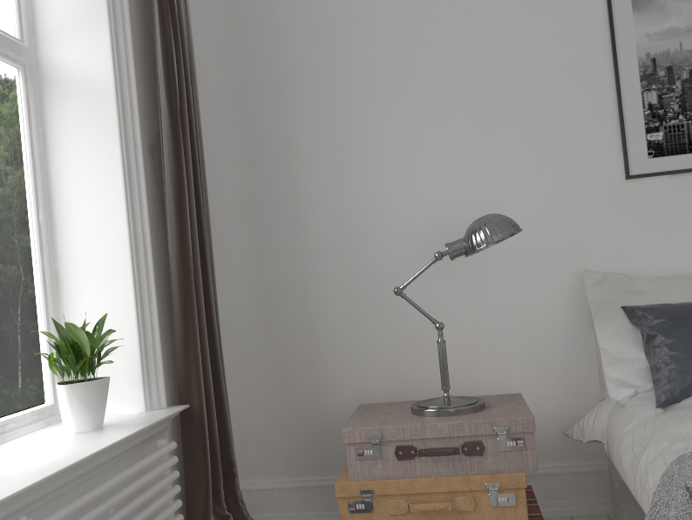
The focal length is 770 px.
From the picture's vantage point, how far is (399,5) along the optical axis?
3.38 metres

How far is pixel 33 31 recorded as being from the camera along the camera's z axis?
272 centimetres

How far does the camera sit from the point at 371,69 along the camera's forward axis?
340 cm

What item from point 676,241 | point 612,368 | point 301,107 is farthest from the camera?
point 301,107

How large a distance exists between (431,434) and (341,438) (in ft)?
2.78

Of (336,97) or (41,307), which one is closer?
(41,307)

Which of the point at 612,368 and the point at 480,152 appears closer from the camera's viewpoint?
the point at 612,368

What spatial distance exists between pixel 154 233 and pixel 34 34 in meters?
0.82

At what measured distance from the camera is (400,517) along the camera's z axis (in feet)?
8.67

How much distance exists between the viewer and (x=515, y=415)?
2.63 m

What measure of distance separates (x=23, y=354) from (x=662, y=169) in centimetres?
256

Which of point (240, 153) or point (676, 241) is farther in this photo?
point (240, 153)

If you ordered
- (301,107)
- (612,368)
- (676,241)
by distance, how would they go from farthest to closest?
(301,107) > (676,241) > (612,368)

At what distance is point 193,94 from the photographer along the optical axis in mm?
3053

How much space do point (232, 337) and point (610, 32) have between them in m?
2.07

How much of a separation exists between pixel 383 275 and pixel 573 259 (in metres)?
0.80

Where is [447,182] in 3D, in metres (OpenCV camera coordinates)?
(0.44, -0.33, 3.34)

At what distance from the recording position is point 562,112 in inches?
129

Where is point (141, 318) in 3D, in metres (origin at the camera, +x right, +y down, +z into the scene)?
(-0.71, 0.21, 2.67)

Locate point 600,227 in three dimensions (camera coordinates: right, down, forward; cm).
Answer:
(106, -14, 326)

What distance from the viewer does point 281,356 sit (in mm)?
3432

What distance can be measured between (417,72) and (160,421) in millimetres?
1835

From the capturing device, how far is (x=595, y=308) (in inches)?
119
